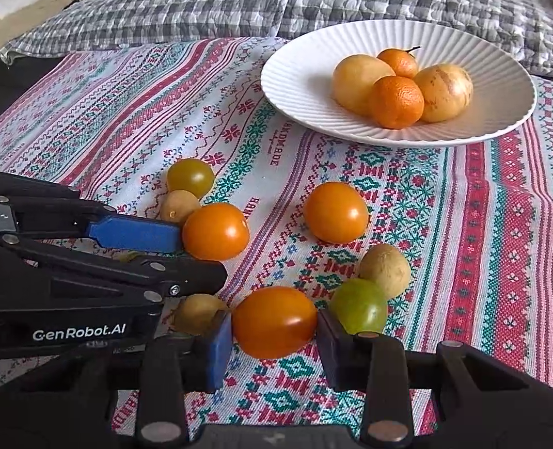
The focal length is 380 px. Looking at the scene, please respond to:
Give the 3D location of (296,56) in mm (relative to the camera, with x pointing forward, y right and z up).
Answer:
(314, 18, 147)

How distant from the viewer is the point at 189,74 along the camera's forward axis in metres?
0.393

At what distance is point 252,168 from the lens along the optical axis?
0.272 metres

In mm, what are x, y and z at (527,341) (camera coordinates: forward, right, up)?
(150, 121, -56)

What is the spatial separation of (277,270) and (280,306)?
6.9cm

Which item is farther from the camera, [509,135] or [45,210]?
[509,135]

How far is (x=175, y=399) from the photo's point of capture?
0.066 meters

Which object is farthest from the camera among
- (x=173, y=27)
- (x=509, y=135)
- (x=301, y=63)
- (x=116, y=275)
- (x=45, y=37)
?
(x=45, y=37)

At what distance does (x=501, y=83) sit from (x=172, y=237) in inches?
10.56

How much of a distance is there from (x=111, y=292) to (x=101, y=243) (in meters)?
0.076

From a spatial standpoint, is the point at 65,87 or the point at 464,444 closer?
the point at 464,444

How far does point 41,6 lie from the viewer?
0.798 m

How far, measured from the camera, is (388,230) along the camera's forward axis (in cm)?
21.4

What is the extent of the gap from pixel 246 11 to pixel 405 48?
20.4 centimetres

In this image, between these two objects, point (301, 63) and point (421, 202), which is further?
point (301, 63)

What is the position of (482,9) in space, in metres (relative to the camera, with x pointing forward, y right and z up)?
(0.318, 0.219, 0.229)

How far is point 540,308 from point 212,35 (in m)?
0.453

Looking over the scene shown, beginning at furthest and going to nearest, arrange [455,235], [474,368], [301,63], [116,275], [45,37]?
[45,37]
[301,63]
[455,235]
[116,275]
[474,368]

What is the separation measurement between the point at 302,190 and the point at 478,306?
13.0 cm

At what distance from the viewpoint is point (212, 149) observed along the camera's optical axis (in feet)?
0.966

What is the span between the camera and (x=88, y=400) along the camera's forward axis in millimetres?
61

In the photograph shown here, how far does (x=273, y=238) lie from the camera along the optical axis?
0.225 m

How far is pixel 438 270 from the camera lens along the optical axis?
18.9cm
